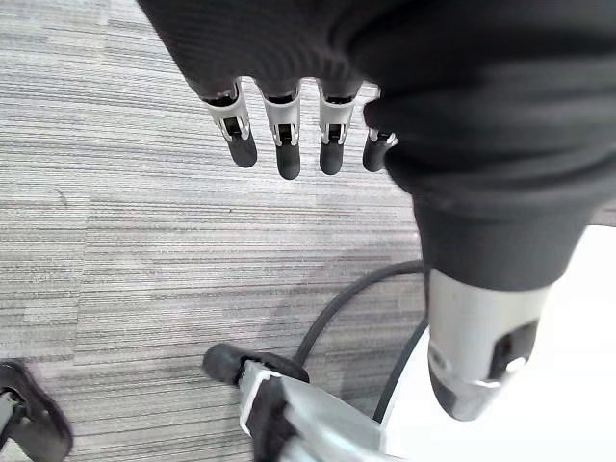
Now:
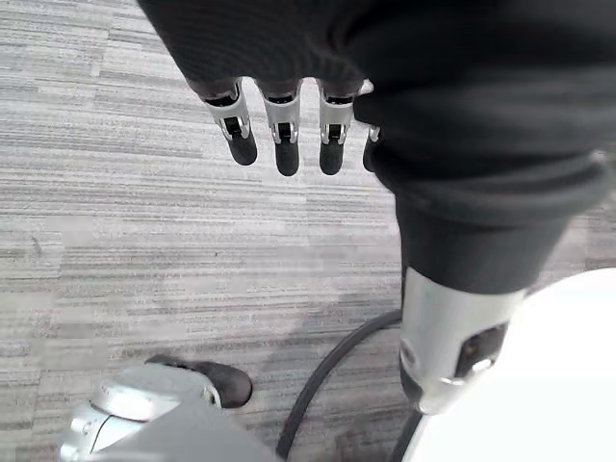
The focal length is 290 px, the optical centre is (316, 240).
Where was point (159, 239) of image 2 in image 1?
[177, 194]
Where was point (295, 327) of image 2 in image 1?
[302, 278]
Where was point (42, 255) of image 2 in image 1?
[69, 207]
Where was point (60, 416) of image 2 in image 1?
[98, 349]
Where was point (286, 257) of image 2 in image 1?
[295, 215]
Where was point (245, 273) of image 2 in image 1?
[258, 229]
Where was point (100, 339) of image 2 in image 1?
[130, 284]
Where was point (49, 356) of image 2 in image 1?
[85, 298]
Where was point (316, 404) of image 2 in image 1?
[320, 344]
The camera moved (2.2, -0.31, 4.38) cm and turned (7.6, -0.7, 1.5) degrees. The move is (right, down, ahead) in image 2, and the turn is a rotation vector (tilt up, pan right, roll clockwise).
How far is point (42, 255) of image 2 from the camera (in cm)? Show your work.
Same point in image 1: (69, 207)
Lens distortion: small
Without the rotation = (69, 207) rotated by (-7.6, 0.7, -1.5) degrees = (76, 252)
Parallax in x = 76 − 42 = 34 px
Pixels from centre = 76 − 316 = -240 px
Depth = (focal length × move right − pixels from centre × move ahead) / parallax = (290 × 2.2 − (-240) × 4.38) / 34 = (638 − (-1051.2)) / 34 = 1689.2 / 34 = 49.7 cm
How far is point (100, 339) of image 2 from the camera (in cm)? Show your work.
Same point in image 1: (130, 284)
Lens distortion: small
Without the rotation = (130, 284) rotated by (-7.6, 0.7, -1.5) degrees = (131, 329)
Parallax in x = 131 − 100 = 31 px
Pixels from centre = 131 − 316 = -185 px
Depth = (focal length × move right − pixels from centre × move ahead) / parallax = (290 × 2.2 − (-185) × 4.38) / 31 = (638 − (-810.3)) / 31 = 1448.3 / 31 = 46.7 cm
